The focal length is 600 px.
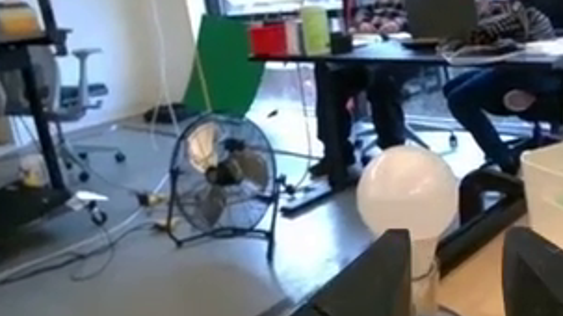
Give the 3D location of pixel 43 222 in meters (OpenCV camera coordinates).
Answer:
(-1.205, 0.333, 3.439)

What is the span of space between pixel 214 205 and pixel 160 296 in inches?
21.26

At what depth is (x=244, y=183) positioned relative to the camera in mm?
2793

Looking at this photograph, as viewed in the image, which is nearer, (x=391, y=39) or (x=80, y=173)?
(x=391, y=39)

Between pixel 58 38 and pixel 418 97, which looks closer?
pixel 58 38

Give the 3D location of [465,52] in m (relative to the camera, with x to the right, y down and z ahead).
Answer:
(0.686, -0.394, 2.163)

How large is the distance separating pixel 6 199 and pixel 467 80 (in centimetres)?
236.0

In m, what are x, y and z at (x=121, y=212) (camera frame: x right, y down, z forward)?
(-0.814, 0.288, 3.404)

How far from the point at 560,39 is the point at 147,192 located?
238.3 cm

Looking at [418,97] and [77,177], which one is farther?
[77,177]

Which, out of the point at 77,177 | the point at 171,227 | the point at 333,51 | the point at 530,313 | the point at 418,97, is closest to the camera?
the point at 530,313

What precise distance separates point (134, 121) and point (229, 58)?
1.764 meters

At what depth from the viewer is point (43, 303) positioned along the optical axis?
2.543 meters

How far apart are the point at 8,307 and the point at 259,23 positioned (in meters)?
1.555

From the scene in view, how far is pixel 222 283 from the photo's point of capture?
8.005ft

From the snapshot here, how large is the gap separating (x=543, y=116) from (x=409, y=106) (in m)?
1.255

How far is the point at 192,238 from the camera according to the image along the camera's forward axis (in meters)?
2.899

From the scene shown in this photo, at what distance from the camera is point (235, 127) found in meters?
2.798

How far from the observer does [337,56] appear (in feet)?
8.254

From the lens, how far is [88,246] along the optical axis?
9.986ft

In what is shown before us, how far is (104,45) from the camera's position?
4859mm

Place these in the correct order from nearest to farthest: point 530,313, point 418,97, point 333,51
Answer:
point 530,313 → point 333,51 → point 418,97

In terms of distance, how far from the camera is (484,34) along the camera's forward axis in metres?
2.224
